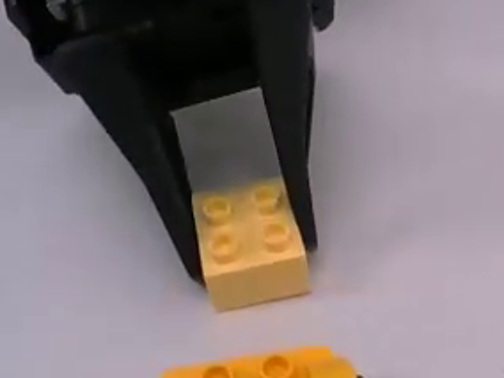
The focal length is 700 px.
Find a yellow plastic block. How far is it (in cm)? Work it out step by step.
Pixel: (252, 252)
Endpoints: (240, 189), (262, 302)
Apparent size = sqrt((262 - 240)**2 + (302 - 189)**2) = 115 px
Actual size ~ 3.8 cm
Depth = focal length * actual size / apparent size = 700 * 3.8 / 115 = 23.1 cm
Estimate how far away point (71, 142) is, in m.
0.278
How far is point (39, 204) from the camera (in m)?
0.258
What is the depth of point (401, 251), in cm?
24.1
